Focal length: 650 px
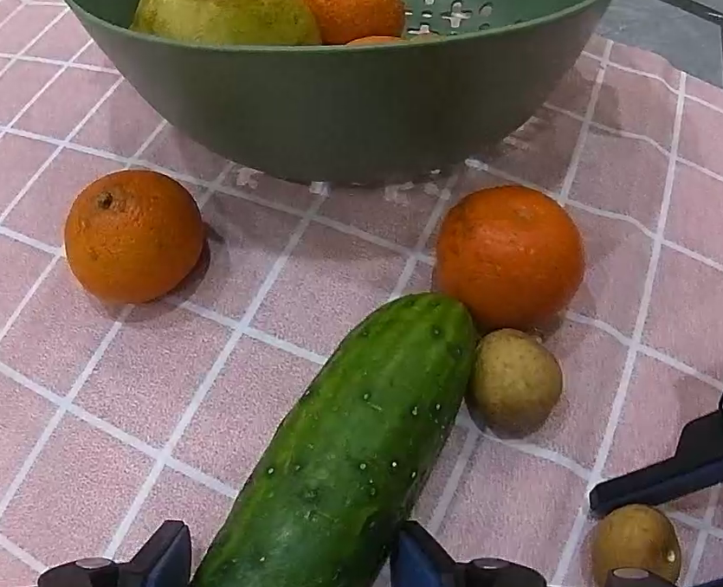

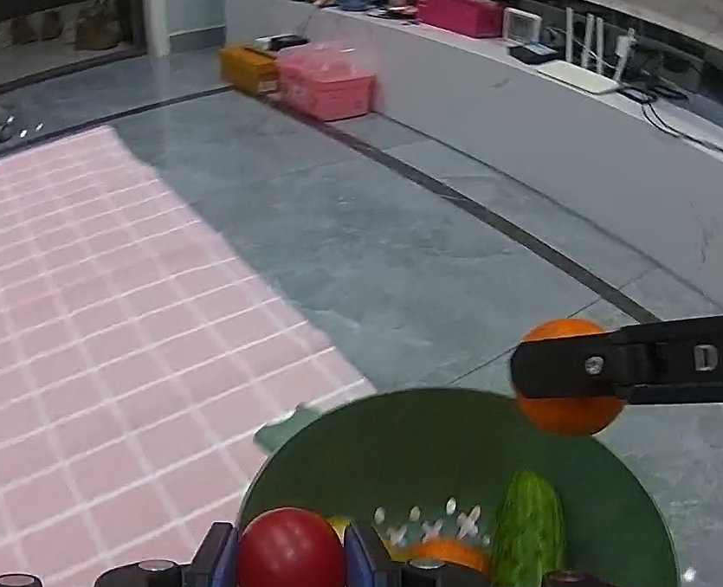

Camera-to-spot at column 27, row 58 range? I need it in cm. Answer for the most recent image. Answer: 292.1
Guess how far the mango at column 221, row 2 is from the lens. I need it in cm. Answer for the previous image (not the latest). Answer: 19.5
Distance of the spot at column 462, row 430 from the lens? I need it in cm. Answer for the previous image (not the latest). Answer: 18.1
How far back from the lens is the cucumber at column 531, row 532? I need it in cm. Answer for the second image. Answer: 28.0
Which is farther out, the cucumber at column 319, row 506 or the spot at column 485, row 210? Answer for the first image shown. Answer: spot at column 485, row 210
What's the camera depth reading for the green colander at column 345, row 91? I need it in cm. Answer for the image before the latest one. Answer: 16.1
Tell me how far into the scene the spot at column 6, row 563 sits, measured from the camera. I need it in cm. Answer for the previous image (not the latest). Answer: 15.9
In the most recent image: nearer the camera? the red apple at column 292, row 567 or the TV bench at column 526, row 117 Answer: red apple
